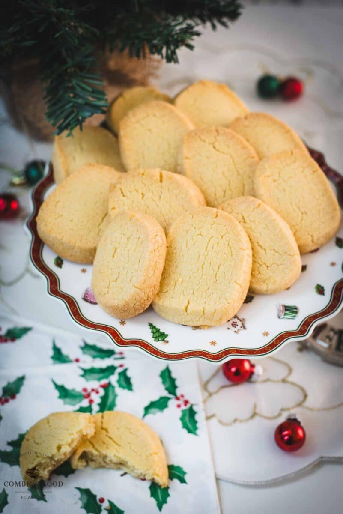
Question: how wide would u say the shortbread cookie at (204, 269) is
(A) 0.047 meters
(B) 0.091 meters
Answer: (A)

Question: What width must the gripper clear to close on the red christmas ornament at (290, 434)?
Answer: 0.019 meters

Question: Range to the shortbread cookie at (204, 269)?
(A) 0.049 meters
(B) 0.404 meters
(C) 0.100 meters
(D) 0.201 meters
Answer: (B)

